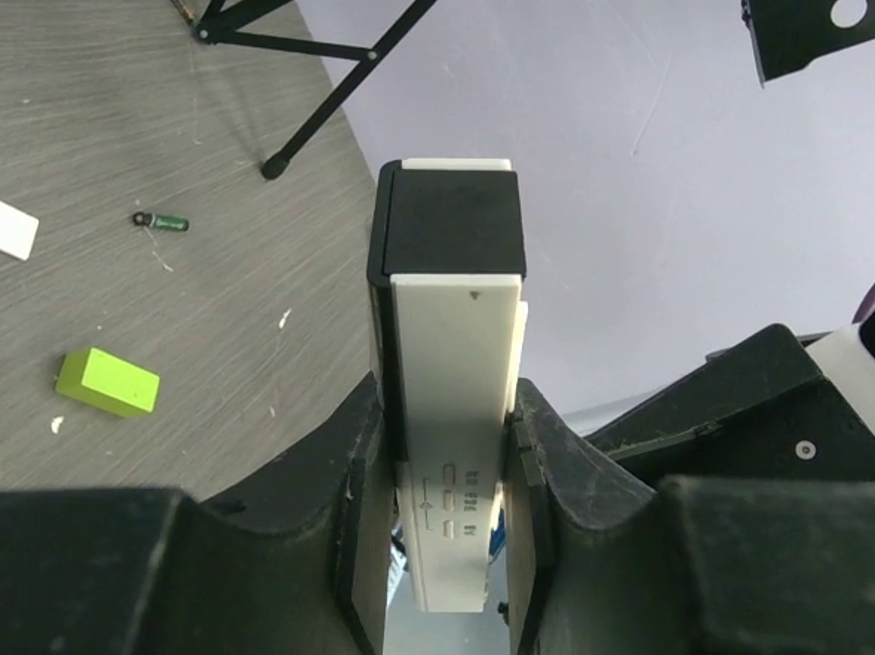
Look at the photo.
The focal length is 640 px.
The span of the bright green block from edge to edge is 1.3 in.
